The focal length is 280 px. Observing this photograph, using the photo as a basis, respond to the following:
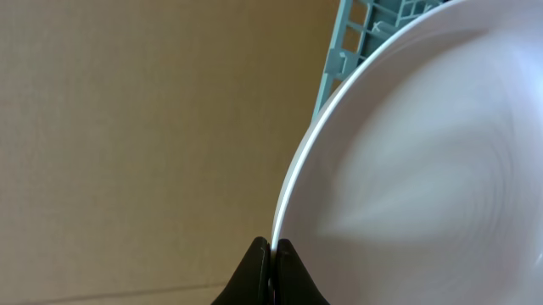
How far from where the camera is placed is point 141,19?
325 mm

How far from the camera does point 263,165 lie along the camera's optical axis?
44.5 centimetres

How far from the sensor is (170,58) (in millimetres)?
348

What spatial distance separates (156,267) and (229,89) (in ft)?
0.946

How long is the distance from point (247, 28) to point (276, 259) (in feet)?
1.191

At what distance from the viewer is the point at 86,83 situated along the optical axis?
31.8 cm

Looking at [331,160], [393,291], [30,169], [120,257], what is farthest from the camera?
[120,257]

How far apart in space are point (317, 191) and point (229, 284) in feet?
0.208

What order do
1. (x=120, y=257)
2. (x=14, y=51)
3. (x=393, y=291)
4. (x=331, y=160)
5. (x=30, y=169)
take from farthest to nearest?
(x=120, y=257) → (x=30, y=169) → (x=14, y=51) → (x=393, y=291) → (x=331, y=160)

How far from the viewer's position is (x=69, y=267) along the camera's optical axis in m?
0.362

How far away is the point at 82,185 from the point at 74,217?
0.044 metres

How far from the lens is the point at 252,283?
0.063 m

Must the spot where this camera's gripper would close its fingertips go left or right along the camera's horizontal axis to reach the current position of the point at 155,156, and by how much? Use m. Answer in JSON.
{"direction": "left", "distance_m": 0.157}

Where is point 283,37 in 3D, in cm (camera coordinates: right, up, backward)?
(1.7, 16.9, -40.3)

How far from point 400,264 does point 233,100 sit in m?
0.314

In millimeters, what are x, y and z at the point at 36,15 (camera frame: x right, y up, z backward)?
(-247, 144, -286)

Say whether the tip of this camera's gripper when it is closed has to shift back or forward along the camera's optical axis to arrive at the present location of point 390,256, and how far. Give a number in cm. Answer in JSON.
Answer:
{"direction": "forward", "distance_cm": 4.3}

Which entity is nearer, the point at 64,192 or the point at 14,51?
the point at 14,51

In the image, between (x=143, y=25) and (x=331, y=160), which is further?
(x=143, y=25)

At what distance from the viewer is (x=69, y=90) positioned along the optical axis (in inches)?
12.33

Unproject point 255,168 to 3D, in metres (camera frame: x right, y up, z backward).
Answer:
(-0.027, -0.024, -0.441)

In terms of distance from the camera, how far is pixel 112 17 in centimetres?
31.2

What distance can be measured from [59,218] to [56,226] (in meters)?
0.012

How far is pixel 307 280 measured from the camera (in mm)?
65

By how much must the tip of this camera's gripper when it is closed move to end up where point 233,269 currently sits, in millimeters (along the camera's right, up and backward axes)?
(-66, -169, -381)

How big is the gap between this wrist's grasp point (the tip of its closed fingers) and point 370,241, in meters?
0.062

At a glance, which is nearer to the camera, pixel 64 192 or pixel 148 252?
pixel 64 192
